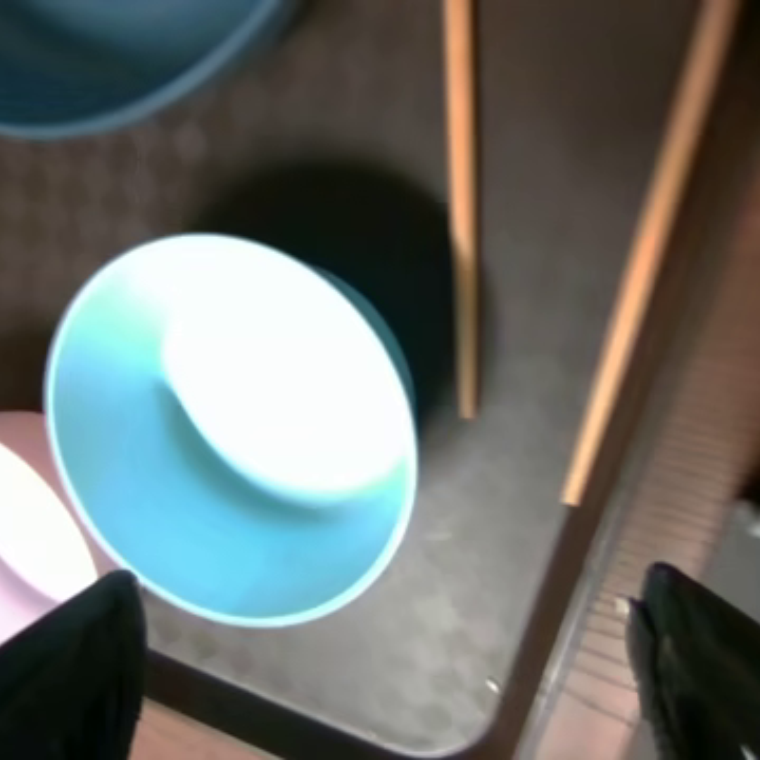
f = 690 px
gripper-frame offset to the chopsticks near <651, 252>?
1. 7.7 centimeters left, 2.3 centimeters up, 12.1 centimeters forward
2. 7.7 centimeters right, 2.3 centimeters down, 12.1 centimeters forward
3. 7.7 centimeters left, 2.3 centimeters down, 12.1 centimeters forward
4. 7.7 centimeters right, 2.3 centimeters up, 12.1 centimeters forward
4. 7.7 centimeters right, 2.3 centimeters up, 12.1 centimeters forward
